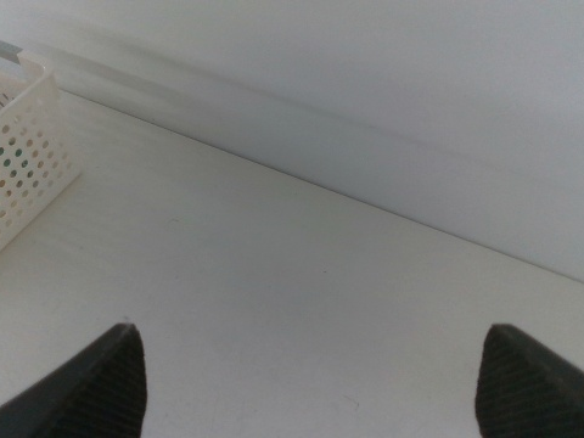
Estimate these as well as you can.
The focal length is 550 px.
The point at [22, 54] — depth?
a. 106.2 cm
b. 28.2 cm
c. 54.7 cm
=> c
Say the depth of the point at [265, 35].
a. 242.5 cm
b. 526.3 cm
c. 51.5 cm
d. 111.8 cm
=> c
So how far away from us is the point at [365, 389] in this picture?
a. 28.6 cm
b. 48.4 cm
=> b
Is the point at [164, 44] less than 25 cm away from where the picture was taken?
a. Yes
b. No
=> b
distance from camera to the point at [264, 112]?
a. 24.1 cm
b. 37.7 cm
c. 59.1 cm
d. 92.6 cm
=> c
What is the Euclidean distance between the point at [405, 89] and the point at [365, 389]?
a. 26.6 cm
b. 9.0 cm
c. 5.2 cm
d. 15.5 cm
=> a
